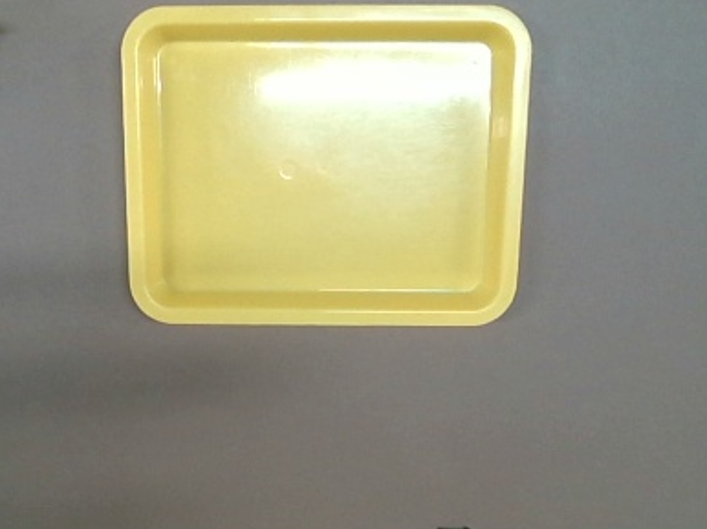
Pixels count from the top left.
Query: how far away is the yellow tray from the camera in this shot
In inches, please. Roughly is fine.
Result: 24 inches
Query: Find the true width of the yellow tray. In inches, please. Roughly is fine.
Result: 13 inches
